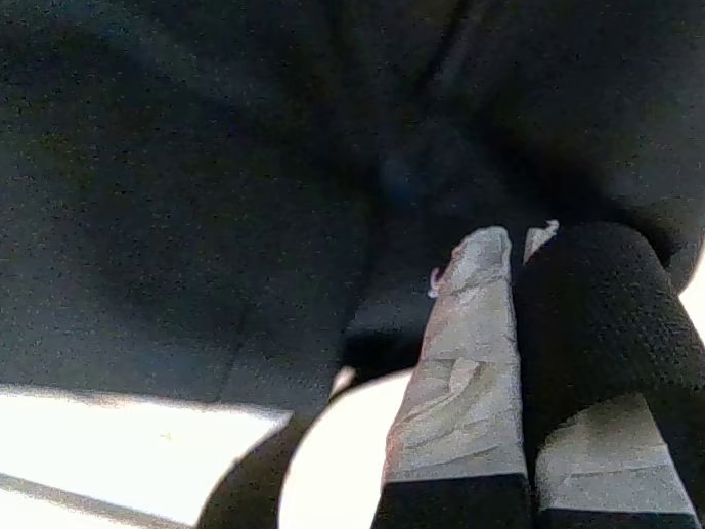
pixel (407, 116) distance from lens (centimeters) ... 16.7
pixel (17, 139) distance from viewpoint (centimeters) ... 15.9
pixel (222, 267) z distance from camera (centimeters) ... 17.8
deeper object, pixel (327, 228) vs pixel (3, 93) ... pixel (327, 228)
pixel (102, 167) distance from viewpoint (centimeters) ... 16.5
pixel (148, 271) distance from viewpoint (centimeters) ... 17.5
